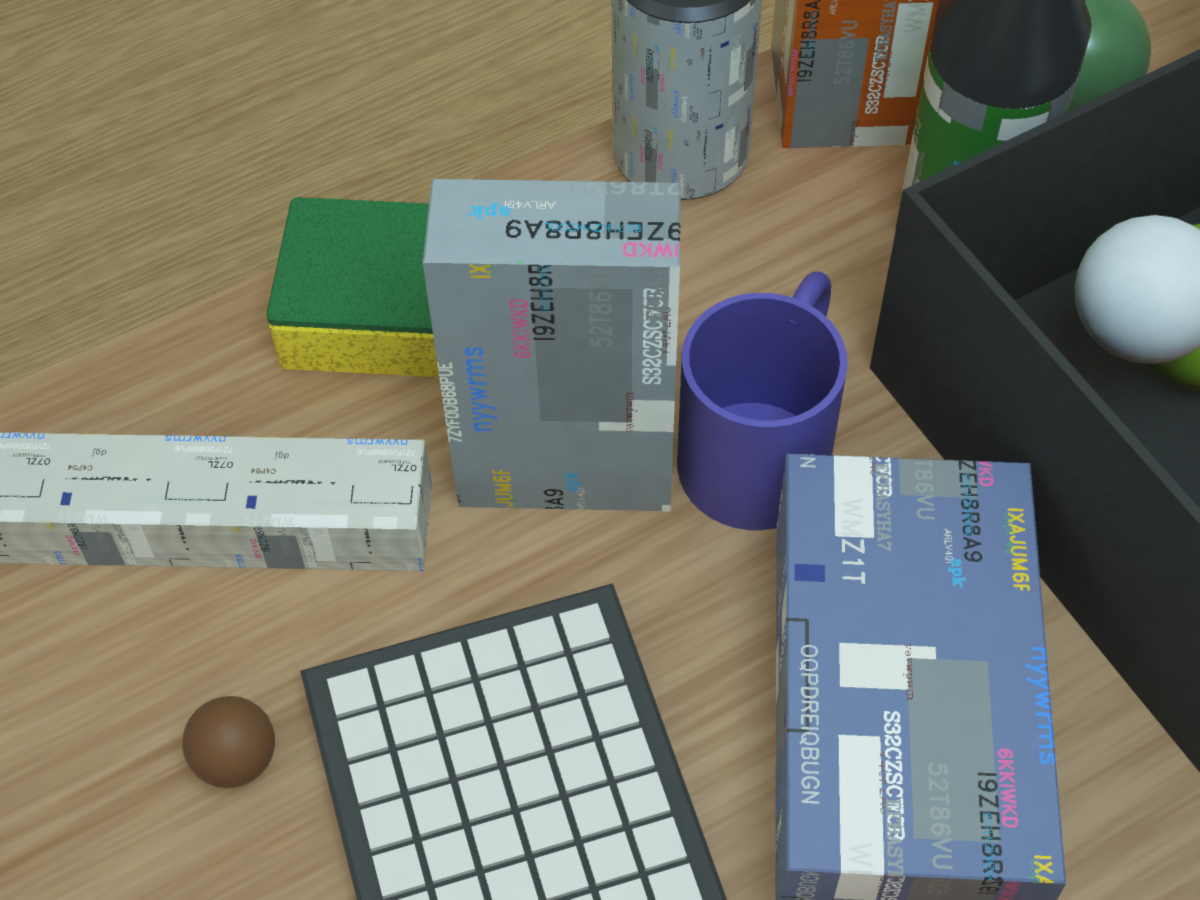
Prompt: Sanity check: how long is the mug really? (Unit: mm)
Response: About 100 mm

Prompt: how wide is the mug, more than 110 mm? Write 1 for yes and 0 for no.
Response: 0

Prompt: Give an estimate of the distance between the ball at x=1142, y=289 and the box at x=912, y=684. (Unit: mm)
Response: About 180 mm

